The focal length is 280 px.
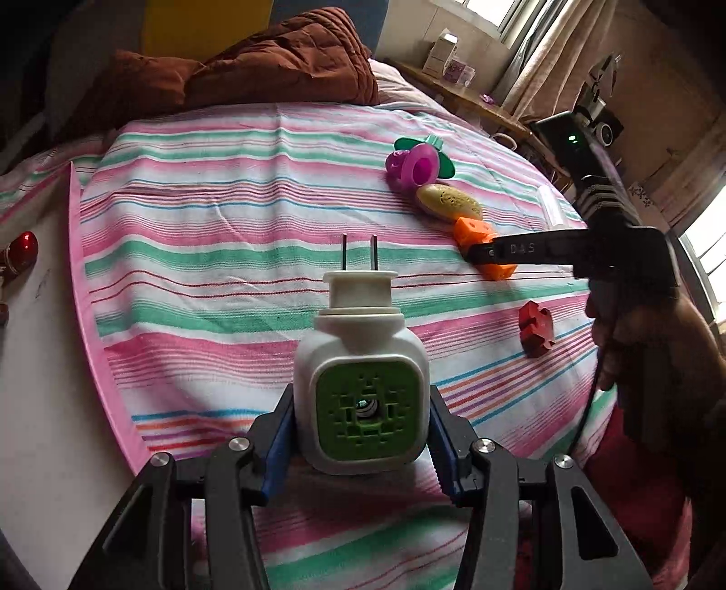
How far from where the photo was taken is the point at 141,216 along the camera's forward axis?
0.140 m

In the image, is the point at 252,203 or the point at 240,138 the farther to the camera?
the point at 240,138

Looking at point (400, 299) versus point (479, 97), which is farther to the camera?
point (479, 97)

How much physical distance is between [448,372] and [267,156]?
240 mm

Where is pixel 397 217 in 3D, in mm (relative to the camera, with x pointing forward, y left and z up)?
(232, -32, 88)

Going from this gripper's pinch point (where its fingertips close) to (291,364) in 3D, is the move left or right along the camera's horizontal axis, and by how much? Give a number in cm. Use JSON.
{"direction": "left", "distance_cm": 3.5}

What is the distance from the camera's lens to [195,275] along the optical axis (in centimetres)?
14.3

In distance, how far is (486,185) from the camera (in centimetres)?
34.3

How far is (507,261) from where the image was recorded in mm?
162

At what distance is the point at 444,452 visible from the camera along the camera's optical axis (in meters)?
0.077

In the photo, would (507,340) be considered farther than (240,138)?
No

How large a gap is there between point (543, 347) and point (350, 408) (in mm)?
179

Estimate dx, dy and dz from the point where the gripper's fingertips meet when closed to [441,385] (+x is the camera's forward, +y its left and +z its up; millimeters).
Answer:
(29, -49, -6)

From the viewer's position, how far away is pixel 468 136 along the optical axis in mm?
447

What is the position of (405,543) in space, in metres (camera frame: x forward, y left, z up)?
(0.103, -0.022, -0.111)

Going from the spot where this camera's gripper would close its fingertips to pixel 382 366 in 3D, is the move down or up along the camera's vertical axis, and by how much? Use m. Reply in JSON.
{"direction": "up", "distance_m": 0.019}

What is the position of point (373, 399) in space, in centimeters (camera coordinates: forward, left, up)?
(8.9, -0.4, -2.7)

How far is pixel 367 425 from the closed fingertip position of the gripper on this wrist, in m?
0.042

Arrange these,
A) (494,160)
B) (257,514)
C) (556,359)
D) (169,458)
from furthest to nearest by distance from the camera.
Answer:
(494,160) > (556,359) > (257,514) > (169,458)

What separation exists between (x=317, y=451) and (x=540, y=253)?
0.498ft

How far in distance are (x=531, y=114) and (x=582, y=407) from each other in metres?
1.755

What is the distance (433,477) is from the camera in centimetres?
12.1

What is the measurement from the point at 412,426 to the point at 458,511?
8.2 cm

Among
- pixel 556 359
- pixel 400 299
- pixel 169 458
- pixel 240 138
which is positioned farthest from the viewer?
pixel 240 138

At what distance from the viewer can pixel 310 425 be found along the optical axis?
0.088 meters

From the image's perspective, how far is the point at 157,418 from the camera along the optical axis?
0.099m

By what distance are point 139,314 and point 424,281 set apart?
0.184 meters
